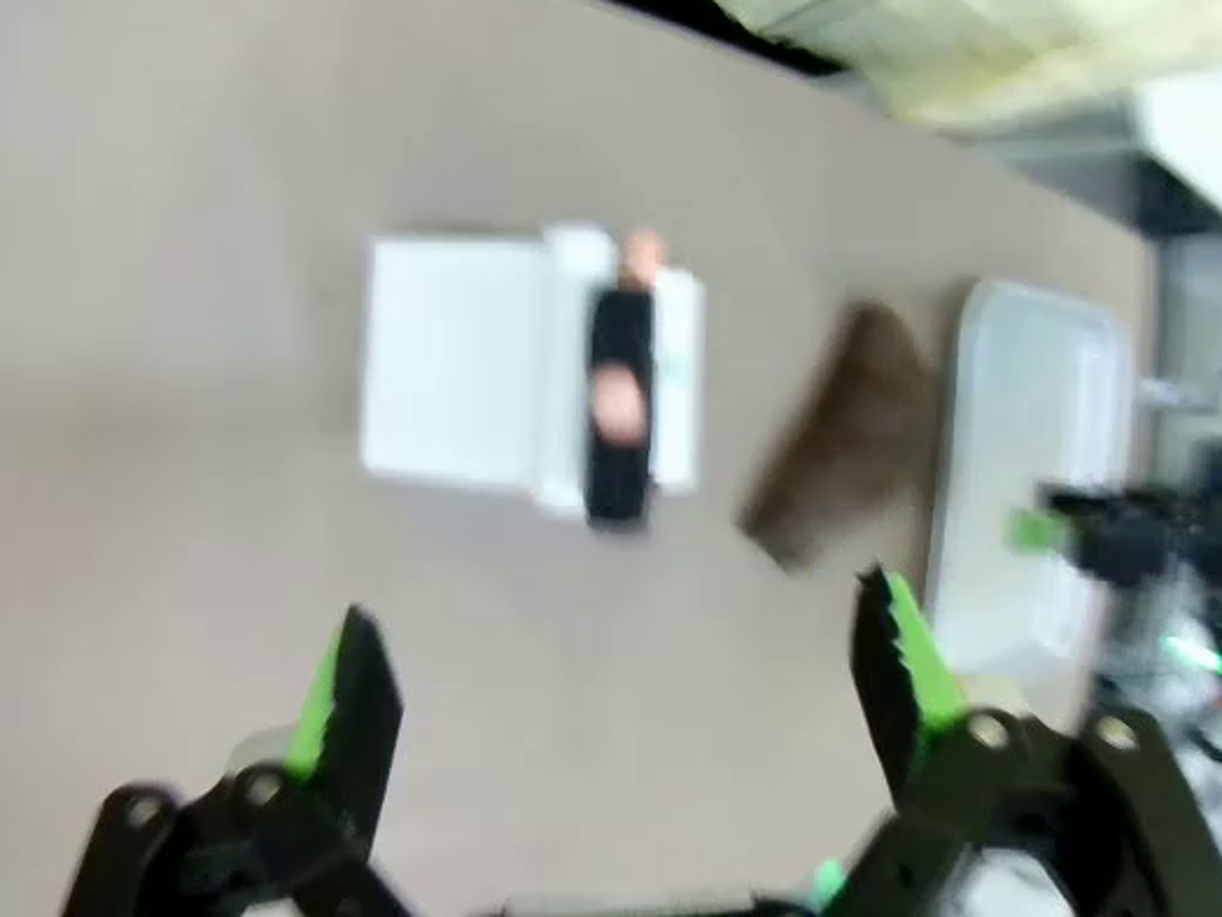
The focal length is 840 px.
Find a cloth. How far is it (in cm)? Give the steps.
Location: (840, 439)
Edges: (794, 568), (914, 338)
Size in the image = √((914 - 794)² + (568 - 338)²) = 259 px
Actual size ≈ 17.1 cm
Distance from the camera = focal length · actual size / size in the image = 840 · 17.1 / 259 = 55.5 cm
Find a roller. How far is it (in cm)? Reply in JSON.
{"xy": [619, 381], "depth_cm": 25.7}
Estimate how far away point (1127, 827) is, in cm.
7.4
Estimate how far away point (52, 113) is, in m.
0.281
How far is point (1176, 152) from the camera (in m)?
0.918
